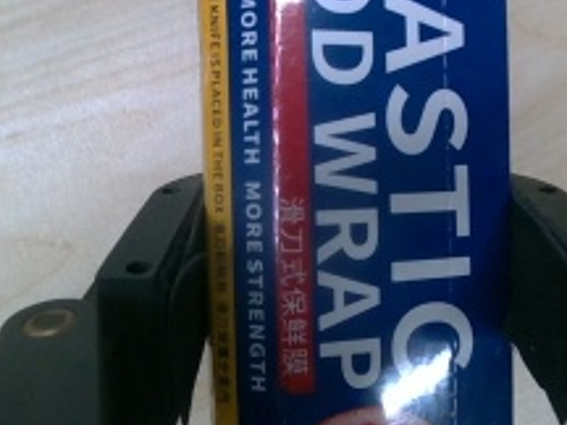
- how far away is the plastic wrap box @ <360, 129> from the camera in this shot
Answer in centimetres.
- Roughly 7.8 cm.
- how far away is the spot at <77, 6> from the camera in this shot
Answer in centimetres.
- Roughly 13.1 cm.
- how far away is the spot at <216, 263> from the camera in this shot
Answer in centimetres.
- Roughly 8.3 cm.
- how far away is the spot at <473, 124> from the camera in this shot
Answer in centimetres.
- Roughly 8.4 cm.
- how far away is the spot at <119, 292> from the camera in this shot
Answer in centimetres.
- Roughly 6.9 cm.
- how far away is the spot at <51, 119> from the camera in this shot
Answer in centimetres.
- Roughly 13.3 cm.
